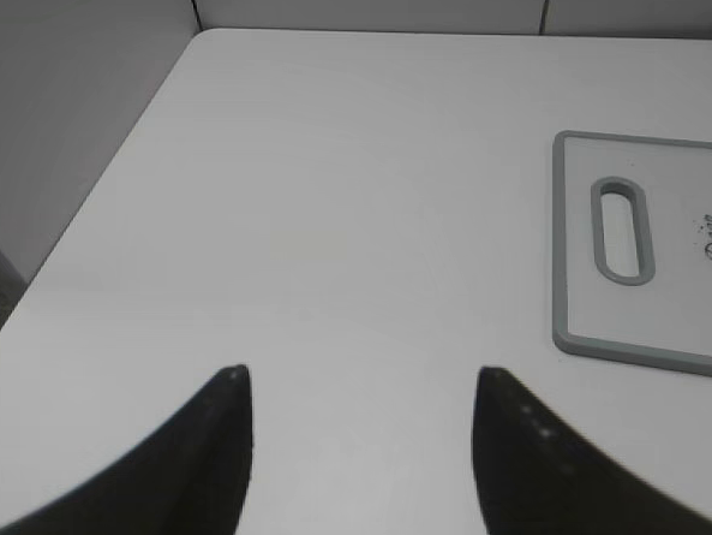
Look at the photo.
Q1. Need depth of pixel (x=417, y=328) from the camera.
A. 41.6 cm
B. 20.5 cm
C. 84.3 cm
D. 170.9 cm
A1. A. 41.6 cm

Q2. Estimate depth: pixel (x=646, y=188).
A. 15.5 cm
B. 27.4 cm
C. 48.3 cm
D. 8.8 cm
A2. C. 48.3 cm

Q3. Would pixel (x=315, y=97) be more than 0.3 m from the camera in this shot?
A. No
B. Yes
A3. B. Yes

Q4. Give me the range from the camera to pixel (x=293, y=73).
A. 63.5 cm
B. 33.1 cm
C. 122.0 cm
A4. A. 63.5 cm

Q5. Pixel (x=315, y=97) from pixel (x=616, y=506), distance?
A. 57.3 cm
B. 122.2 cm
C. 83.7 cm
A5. A. 57.3 cm

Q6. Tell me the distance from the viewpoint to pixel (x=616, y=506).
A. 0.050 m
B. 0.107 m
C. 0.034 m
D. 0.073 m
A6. D. 0.073 m

